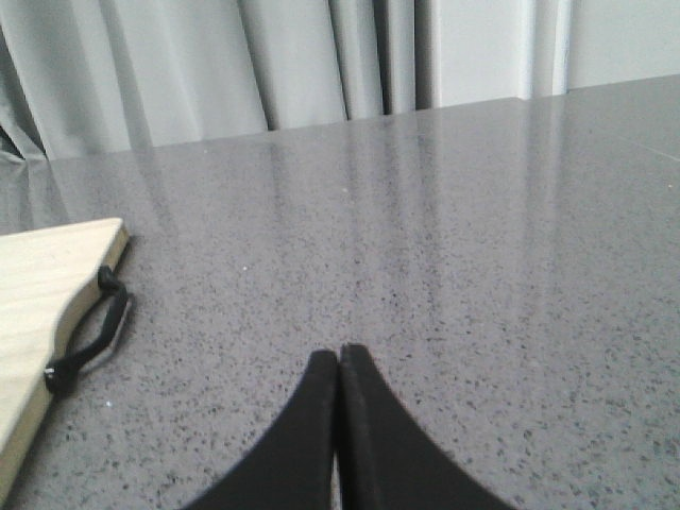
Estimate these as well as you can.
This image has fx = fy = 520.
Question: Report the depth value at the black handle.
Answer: The distance from the camera to the black handle is 25.1 centimeters.

